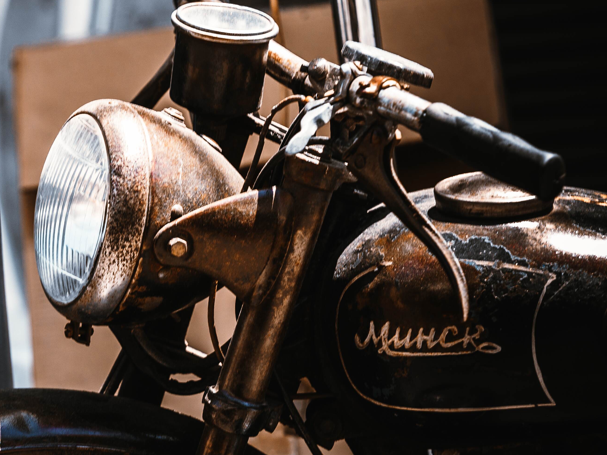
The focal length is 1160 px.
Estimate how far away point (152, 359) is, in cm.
101.5
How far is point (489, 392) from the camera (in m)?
0.91
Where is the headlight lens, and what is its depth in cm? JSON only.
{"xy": [71, 208], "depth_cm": 90.5}
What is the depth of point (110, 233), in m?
0.86
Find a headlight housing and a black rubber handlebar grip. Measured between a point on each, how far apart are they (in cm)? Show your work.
Headlight housing: pixel (122, 211), depth: about 85.4 cm
Black rubber handlebar grip: pixel (493, 150), depth: about 76.8 cm
Difference across the image: about 25.2 cm
Depth difference = 85.4 - 76.8 = 8.6 cm
Distance = sqrt(difference across the image^2 + depth difference^2) = sqrt(25.2^2 + 8.6^2) = 26.6 cm
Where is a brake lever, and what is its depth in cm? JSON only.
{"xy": [396, 198], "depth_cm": 84.5}
